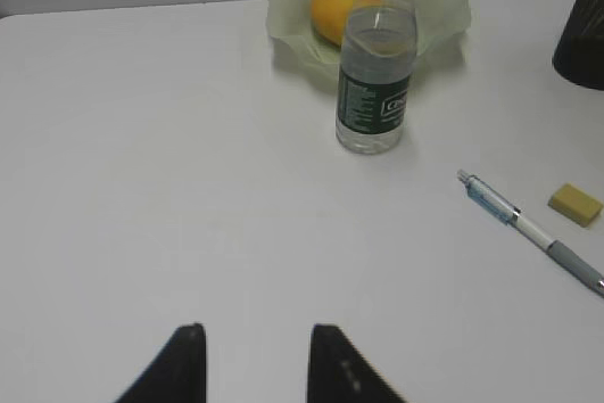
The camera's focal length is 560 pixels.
To crop the small yellow eraser block seen at (578, 206) out of this picture while leaving the bottle seen at (381, 31) in, which edge, right or left, should the crop come from? Format: JSON
=> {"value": "right"}
Passing an item from the spot of the bottle seen at (381, 31) to the spot of the small yellow eraser block seen at (578, 206), which image direction does it move: left or right? Format: JSON
=> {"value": "right"}
